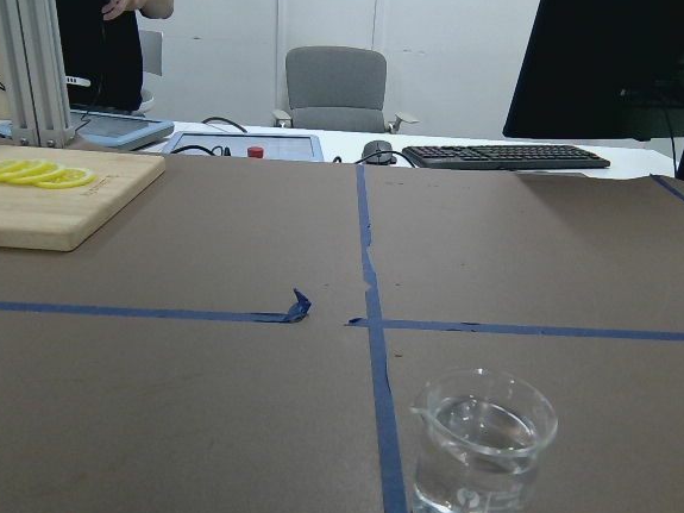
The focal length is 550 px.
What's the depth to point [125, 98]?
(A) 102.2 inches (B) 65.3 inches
(B)
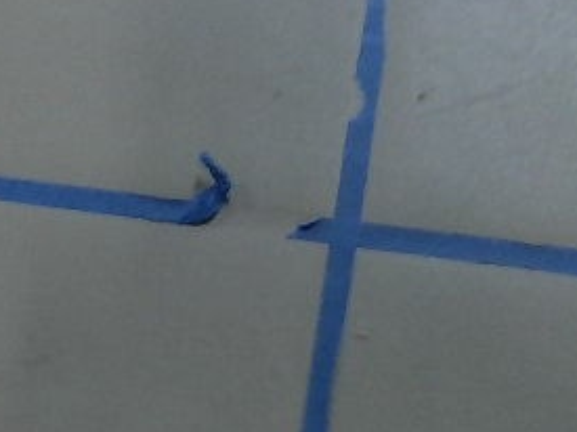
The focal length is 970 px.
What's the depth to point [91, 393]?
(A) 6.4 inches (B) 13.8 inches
(B)
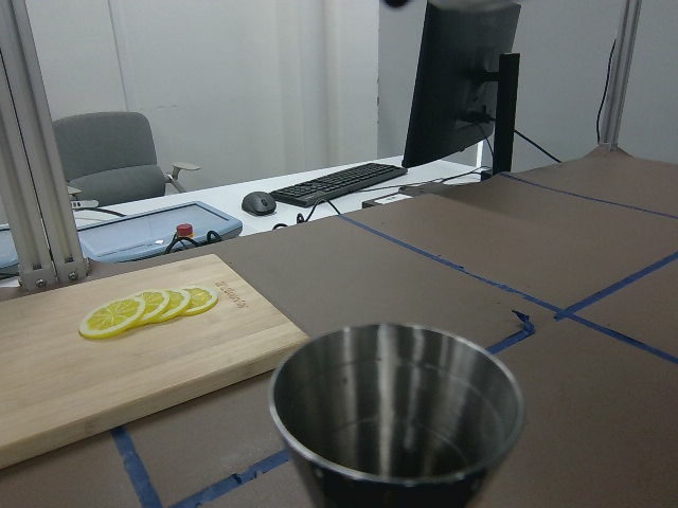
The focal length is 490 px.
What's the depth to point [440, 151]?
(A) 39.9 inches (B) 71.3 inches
(A)
